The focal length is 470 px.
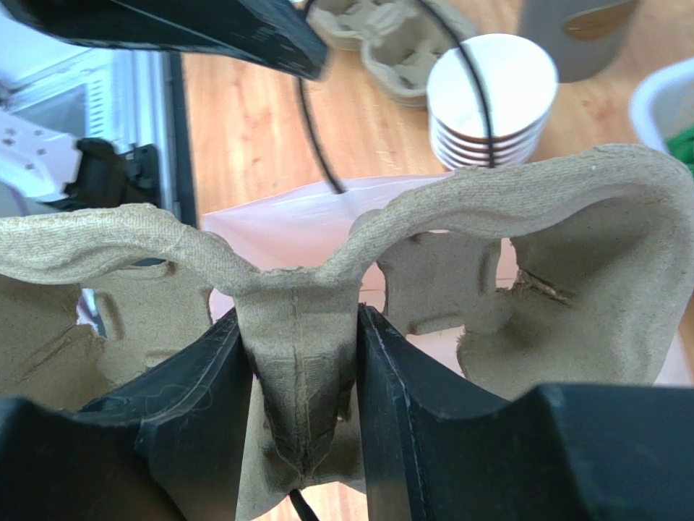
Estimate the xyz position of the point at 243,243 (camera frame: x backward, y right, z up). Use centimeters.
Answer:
(-53.6, -12.2, 2.0)

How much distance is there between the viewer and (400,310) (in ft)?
0.491

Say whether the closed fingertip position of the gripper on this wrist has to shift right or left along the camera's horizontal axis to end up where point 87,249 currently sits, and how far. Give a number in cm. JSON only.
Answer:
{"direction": "left", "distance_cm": 4.1}

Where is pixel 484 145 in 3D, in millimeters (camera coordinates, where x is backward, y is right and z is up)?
(-361, 103, 86)

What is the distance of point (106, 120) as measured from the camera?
656 mm

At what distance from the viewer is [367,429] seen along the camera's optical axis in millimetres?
108

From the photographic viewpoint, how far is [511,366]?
160mm

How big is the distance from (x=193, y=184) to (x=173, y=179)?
0.108 ft

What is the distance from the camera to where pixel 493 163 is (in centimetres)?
38.7

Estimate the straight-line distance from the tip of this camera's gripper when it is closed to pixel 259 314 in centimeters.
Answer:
4.4

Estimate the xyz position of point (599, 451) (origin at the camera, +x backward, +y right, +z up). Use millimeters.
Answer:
(-33, 17, -13)

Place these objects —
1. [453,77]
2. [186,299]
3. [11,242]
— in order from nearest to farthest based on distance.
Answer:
[11,242] < [186,299] < [453,77]

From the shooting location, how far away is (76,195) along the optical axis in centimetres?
44.5

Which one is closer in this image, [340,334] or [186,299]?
[340,334]

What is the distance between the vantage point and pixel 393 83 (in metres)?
0.483

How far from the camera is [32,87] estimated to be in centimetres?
71.4

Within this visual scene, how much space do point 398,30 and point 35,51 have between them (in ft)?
1.945

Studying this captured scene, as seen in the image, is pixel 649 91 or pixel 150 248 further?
pixel 649 91

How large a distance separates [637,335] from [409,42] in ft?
1.540

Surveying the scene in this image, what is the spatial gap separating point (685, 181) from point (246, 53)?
11.3 centimetres

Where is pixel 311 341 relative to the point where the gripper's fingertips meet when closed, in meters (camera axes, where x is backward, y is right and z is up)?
(0.043, 0.006, -0.002)

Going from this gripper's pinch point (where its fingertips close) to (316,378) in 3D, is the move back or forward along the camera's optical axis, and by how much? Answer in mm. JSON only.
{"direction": "back", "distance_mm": 41}

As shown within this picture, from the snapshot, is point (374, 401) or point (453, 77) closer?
point (374, 401)

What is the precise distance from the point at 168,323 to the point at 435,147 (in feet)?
1.087

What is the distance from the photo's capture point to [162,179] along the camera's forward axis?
602 mm

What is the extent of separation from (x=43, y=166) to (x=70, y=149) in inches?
1.44

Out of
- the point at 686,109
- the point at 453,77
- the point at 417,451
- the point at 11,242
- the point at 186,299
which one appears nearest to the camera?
the point at 417,451
